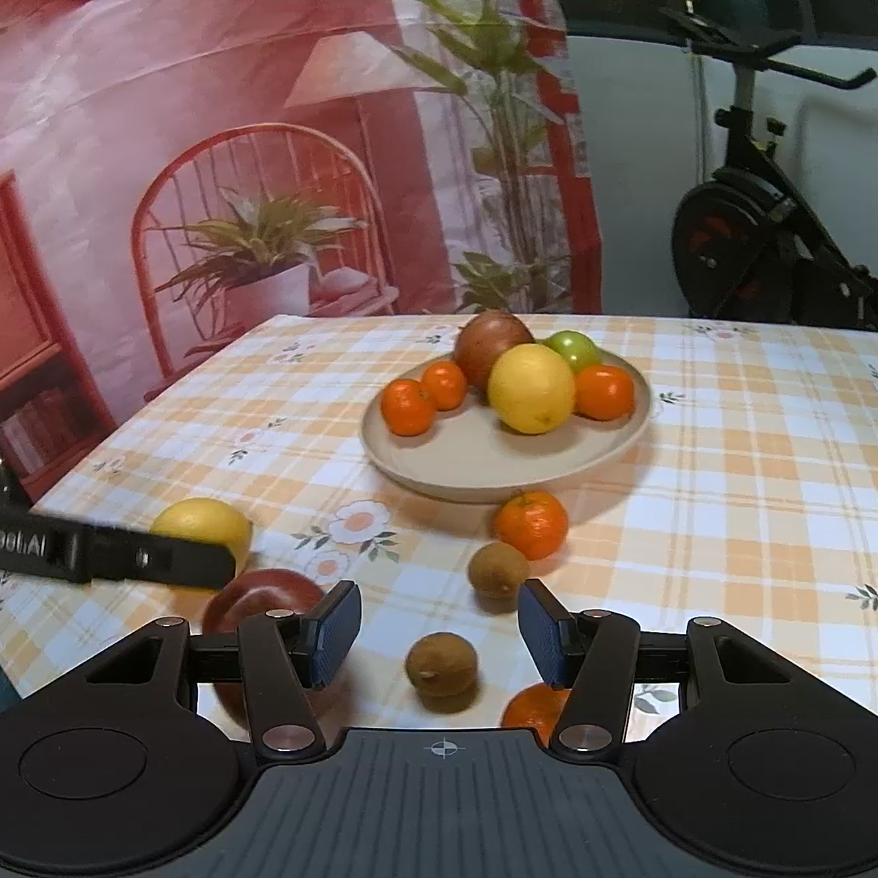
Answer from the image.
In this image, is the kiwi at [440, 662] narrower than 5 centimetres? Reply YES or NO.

YES

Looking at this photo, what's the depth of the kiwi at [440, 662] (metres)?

0.184 metres

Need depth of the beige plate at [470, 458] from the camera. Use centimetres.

32.1 centimetres

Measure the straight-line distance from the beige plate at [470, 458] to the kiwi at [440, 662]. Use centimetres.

16.0 centimetres

